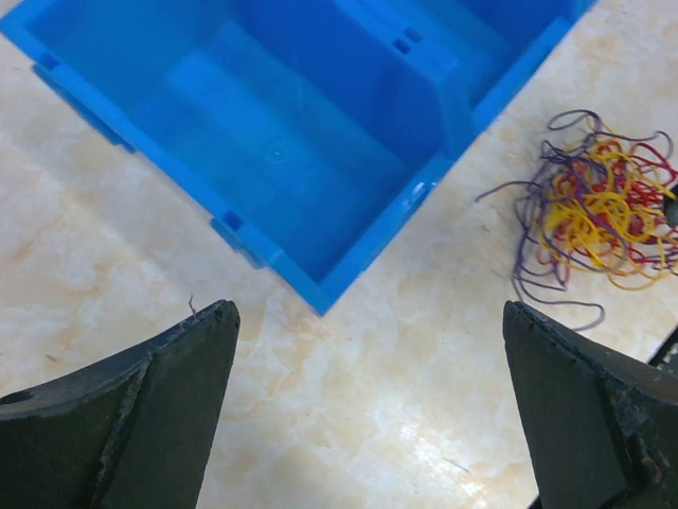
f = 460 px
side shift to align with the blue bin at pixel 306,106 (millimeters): left 51
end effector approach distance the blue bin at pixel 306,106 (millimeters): 250
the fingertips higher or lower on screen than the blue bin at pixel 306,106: lower
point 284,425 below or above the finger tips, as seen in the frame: below
